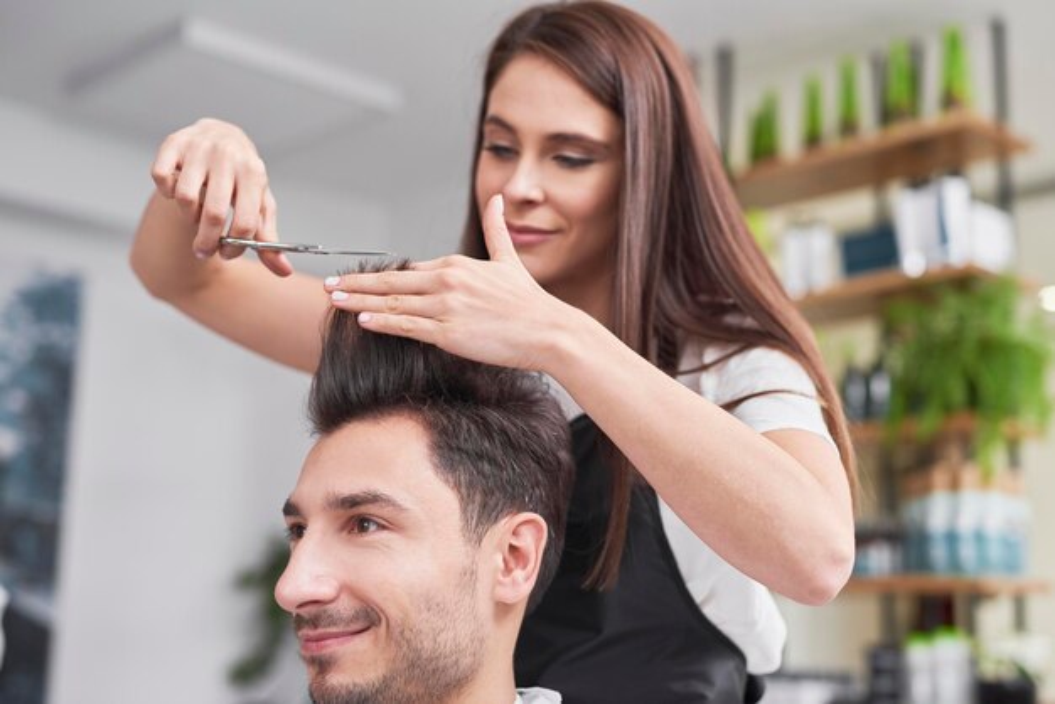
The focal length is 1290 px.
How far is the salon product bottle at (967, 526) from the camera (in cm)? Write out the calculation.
Endpoints: (970, 463), (964, 574)
True span: about 35.6 cm
Span in the image = sqrt((970 - 964)^2 + (574 - 463)^2) = 111 px
Distance = focal length * true span / span in the image = 1290 * 35.6 / 111 = 413.7 cm
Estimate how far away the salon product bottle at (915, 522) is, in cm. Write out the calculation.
Endpoints: (912, 473), (914, 571)
True span: about 32.5 cm
Span in the image = sqrt((914 - 912)^2 + (571 - 473)^2) = 98 px
Distance = focal length * true span / span in the image = 1290 * 32.5 / 98 = 427.8 cm
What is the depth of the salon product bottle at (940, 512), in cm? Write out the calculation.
Endpoints: (938, 464), (938, 574)
True span: about 35.5 cm
Span in the image = 574 - 464 = 110 px
Distance = focal length * true span / span in the image = 1290 * 35.5 / 110 = 416.3 cm
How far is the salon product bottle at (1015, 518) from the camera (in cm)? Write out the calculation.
Endpoints: (1015, 473), (1017, 575)
True span: about 33.3 cm
Span in the image = sqrt((1017 - 1015)^2 + (575 - 473)^2) = 102 px
Distance = focal length * true span / span in the image = 1290 * 33.3 / 102 = 421.1 cm
